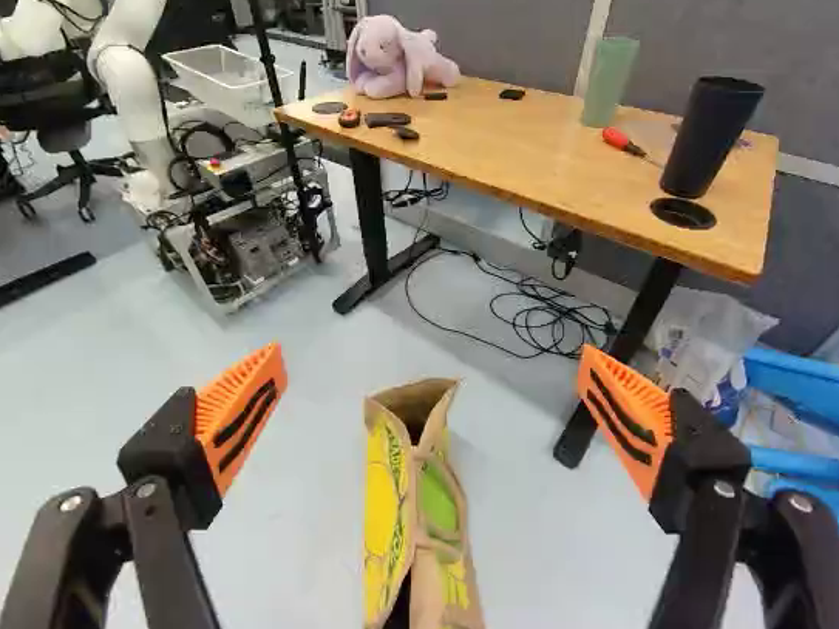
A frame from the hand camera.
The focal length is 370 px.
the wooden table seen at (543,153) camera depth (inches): 28.7
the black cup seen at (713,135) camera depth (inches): 21.0
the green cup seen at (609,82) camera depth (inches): 30.9
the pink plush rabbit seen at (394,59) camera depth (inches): 37.4
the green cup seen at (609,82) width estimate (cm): 8.2
